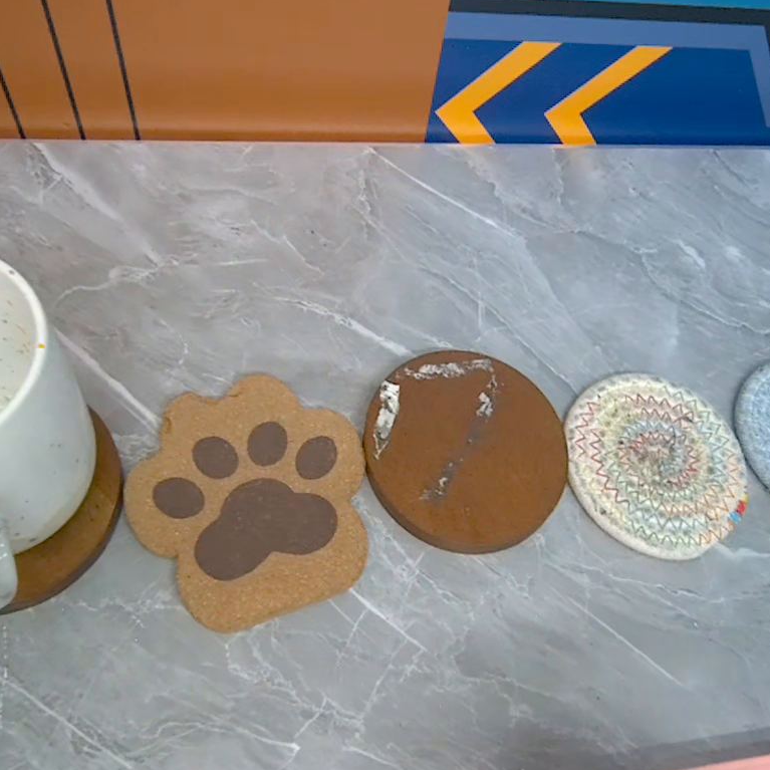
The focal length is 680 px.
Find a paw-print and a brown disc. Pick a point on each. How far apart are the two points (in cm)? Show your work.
Paw-print: pixel (251, 478), depth ≈ 33.4 cm
Brown disc: pixel (465, 453), depth ≈ 35.1 cm
Difference in the image plane ≈ 10.8 cm
Depth difference = 35.1 - 33.4 = 1.7 cm
Distance = √(difference in the image plane² + depth difference²) = √(10.8² + 1.7²) = 10.9 cm
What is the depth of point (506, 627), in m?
0.32
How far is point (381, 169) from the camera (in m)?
0.45
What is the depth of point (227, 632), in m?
0.30
